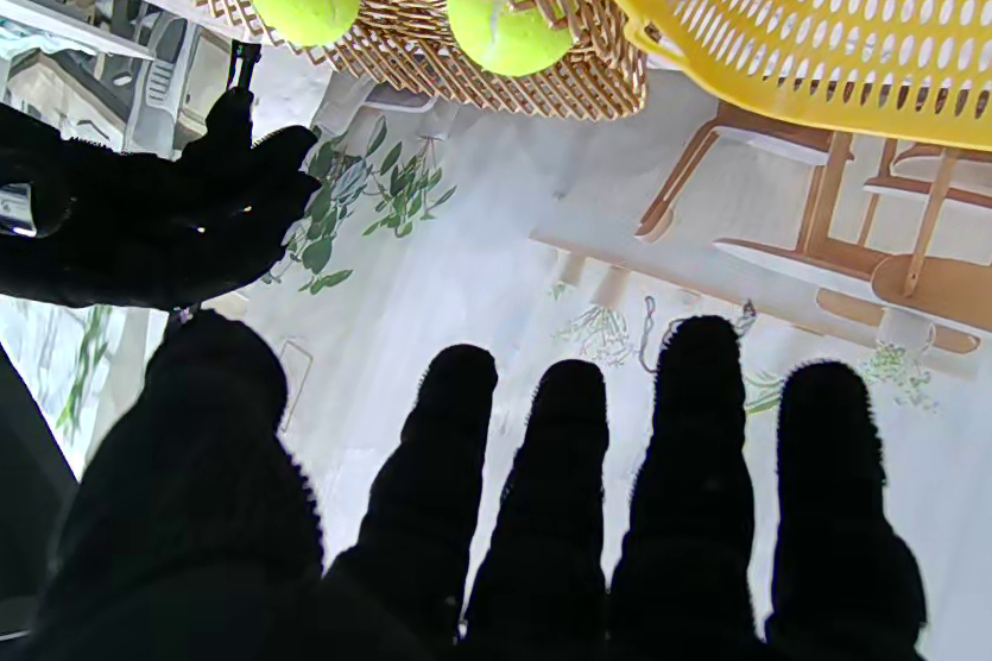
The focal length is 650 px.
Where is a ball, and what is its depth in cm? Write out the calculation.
Pixel: (511, 42)
Endpoints: (446, 16), (560, 57)
Apparent size = √((560 - 446)² + (57 - 16)²) = 121 px
Real size ≈ 5.7 cm
Depth = focal length · real size / apparent size = 650 · 5.7 / 121 = 30.6 cm
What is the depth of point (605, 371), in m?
0.741
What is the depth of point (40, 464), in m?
3.655
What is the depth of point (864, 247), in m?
0.657
